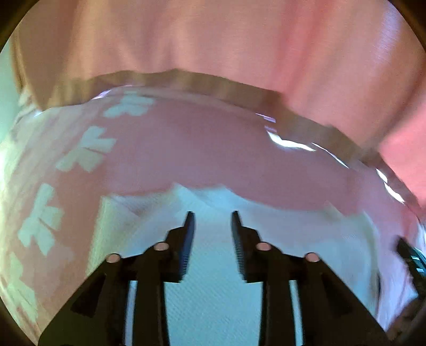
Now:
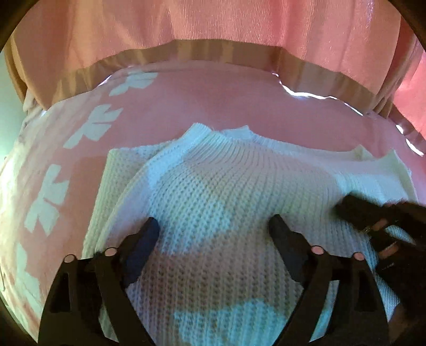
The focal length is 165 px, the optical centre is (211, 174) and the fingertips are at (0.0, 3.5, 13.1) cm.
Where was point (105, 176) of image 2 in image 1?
[99, 221]
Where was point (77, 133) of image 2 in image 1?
[70, 154]
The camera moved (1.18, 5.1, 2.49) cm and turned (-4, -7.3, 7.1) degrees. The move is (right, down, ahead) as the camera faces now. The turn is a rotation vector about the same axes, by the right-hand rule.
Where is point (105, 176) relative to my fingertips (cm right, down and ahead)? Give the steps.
Same point in image 1: (99, 221)
Lens distortion: too large to triangulate
Depth ≈ 13.0 cm
Right of the camera ≈ -9.9 cm
Down from the camera ≈ 0.2 cm
Offset = (right, down, depth) - fingertips = (-9.9, 0.2, 13.0) - (0.0, 3.5, 13.1) = (-9.9, -3.3, -0.1) cm
Between the fingers? no
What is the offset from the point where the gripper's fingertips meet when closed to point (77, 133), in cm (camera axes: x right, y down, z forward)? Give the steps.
Same point in image 1: (70, 154)
Lens distortion: too large to triangulate
Depth ≈ 20.6 cm
Right of the camera ≈ -23.1 cm
Down from the camera ≈ -7.1 cm
Offset = (right, down, depth) - fingertips = (-23.1, -7.1, 20.6) - (0.0, 3.5, 13.1) = (-23.1, -10.6, 7.5) cm
Between the fingers? no
